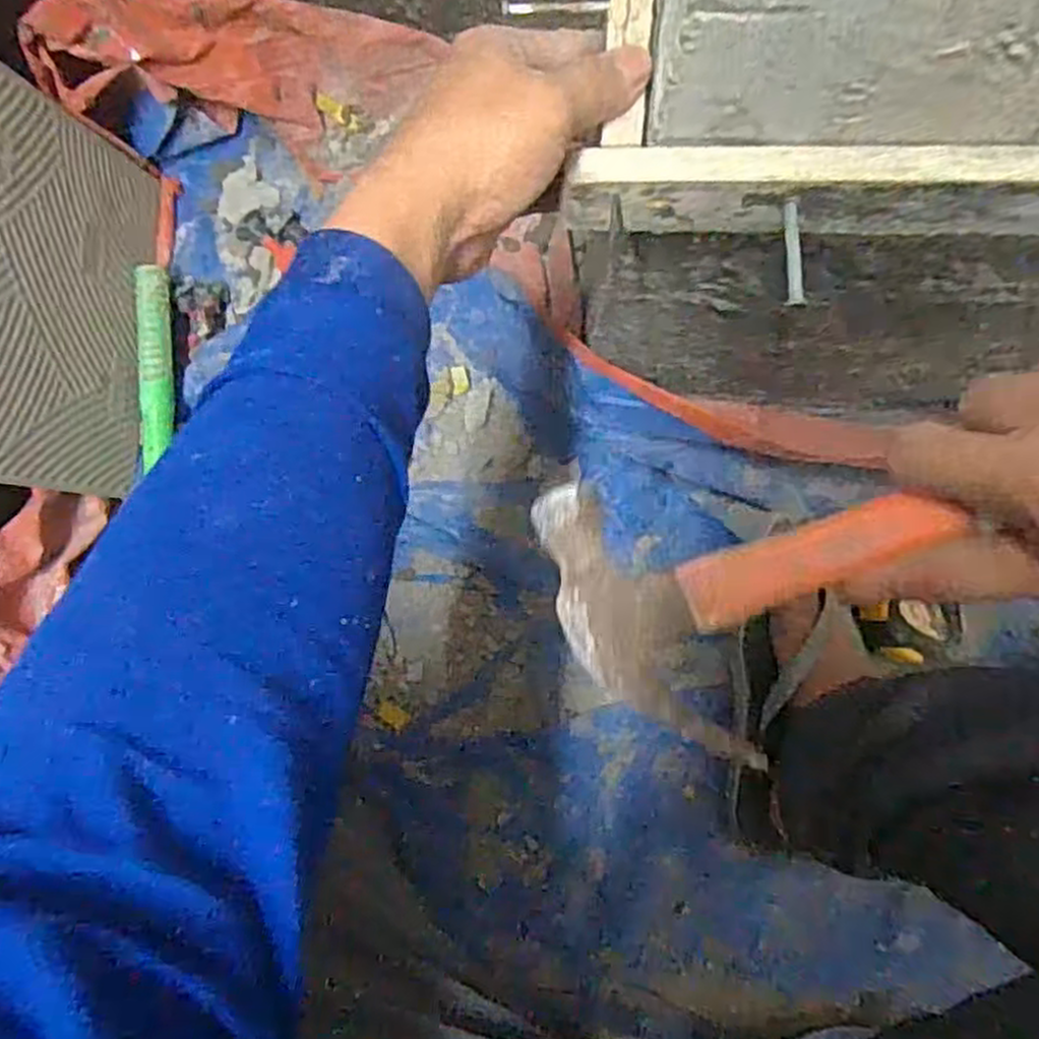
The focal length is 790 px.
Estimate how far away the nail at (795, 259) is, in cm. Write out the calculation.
Edges: (790, 198), (796, 306)
True size ≈ 4.5 cm
Size in the image = √((796 - 790)² + (306 - 198)²) = 108 px
Distance = focal length × true size / size in the image = 790 × 4.5 / 108 = 32.9 cm
